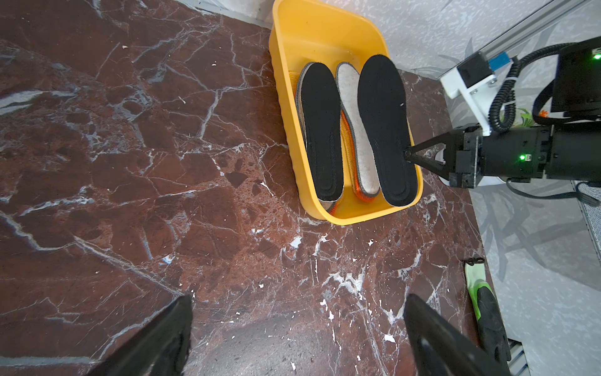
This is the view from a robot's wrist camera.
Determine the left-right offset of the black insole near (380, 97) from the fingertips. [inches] right 5.3
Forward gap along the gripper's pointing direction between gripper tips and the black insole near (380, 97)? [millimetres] 312
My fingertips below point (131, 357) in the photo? no
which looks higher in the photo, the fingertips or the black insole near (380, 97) the black insole near (380, 97)
